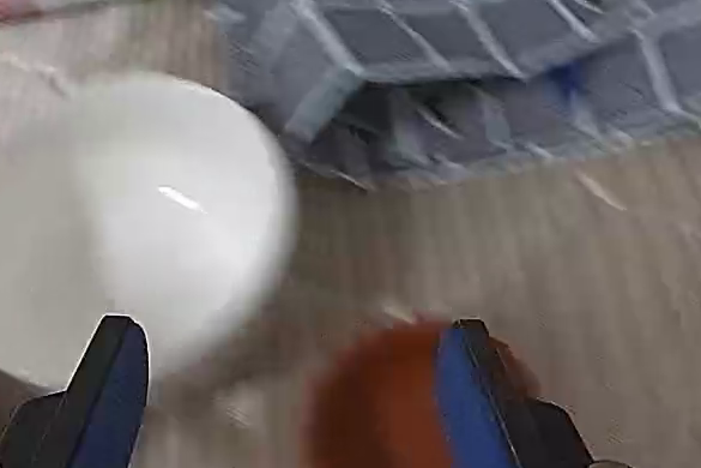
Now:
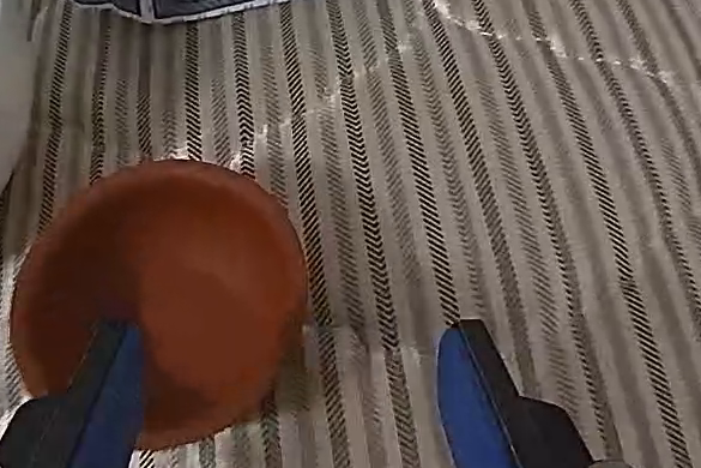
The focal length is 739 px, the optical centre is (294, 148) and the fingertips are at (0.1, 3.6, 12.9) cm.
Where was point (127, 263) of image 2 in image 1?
[379, 402]
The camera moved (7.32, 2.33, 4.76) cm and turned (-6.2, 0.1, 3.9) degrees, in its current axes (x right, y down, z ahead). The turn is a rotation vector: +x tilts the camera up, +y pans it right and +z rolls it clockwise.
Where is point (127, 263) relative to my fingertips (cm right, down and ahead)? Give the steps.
In image 1: (379, 402)
Lens distortion: small
Corrected for the turn = (379, 402) rotated by (6.2, -0.1, -3.9) degrees = (389, 309)
Shift in x = 389 - 127 = 262 px
Pixels from centre = 389 - 294 = 95 px
Depth = (focal length · move right - pixels from centre · move ahead) / shift = (739 · 7.32 - 95 · 4.76) / 262 = (5409.48 - 452.2) / 262 = 4957.28 / 262 = 18.9 cm
Right of the camera = (x - centre x) · depth / focal length = (127 - 294) · 18.9 / 739 = -4.3 cm
Down from the camera = (y - centre y) · depth / focal length = (263 - 148) · 18.9 / 739 = 2.9 cm
Offset = (right, down, depth) - fingertips = (-4.3, 2.9, 18.9) - (0.1, 3.6, 12.9) = (-4.4, -0.7, 6.0) cm
Between the fingers? no
